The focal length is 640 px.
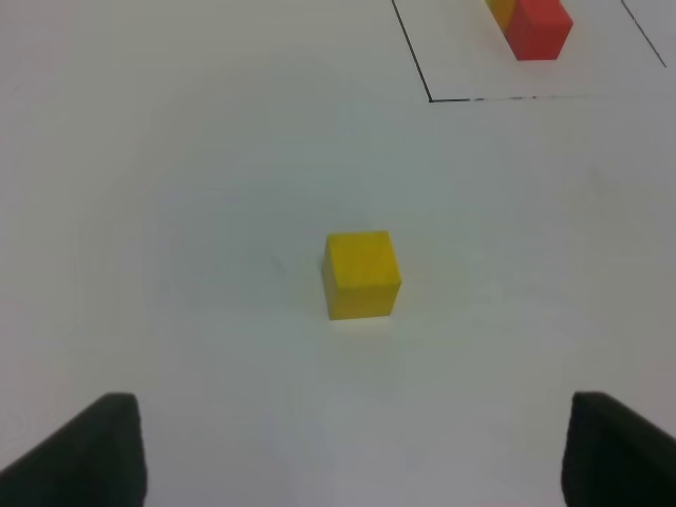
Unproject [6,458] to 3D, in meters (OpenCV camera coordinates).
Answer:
(-0.169, 0.101, 0.324)

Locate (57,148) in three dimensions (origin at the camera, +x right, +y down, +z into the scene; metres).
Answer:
(-0.202, -0.077, 0.456)

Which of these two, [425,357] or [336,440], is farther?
[425,357]

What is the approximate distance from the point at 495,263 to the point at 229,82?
260mm

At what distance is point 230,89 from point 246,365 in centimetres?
25.3

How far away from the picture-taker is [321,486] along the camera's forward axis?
1.089 ft

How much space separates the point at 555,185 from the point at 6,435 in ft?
1.318

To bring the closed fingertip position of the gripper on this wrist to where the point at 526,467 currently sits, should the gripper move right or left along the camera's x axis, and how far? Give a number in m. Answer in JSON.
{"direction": "right", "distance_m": 0.097}

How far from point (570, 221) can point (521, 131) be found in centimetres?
9.8

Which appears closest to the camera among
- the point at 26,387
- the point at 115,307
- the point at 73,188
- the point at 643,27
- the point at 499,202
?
the point at 26,387

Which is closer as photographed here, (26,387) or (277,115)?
(26,387)

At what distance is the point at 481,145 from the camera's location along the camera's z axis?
51.6 cm

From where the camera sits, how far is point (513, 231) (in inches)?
18.17

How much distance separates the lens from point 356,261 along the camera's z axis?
1.244 ft

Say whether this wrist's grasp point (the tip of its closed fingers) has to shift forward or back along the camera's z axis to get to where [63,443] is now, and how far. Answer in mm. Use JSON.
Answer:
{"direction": "back", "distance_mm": 26}

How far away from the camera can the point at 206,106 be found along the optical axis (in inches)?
19.86

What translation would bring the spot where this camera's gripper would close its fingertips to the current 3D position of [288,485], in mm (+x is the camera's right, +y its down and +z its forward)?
(-31, 87, 207)

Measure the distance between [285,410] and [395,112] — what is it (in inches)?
10.94

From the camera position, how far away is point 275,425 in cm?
34.9

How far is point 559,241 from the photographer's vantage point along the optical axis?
461 millimetres

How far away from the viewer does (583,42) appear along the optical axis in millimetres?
623

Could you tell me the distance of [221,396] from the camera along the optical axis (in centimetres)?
35.5

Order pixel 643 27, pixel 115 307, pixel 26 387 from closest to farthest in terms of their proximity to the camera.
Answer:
1. pixel 26 387
2. pixel 115 307
3. pixel 643 27

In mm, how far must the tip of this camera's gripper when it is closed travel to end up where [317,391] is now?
245

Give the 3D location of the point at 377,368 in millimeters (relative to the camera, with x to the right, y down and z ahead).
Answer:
(20, 65, 378)

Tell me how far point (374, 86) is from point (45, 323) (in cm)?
32.2

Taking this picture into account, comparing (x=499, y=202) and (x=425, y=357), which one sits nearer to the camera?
(x=425, y=357)
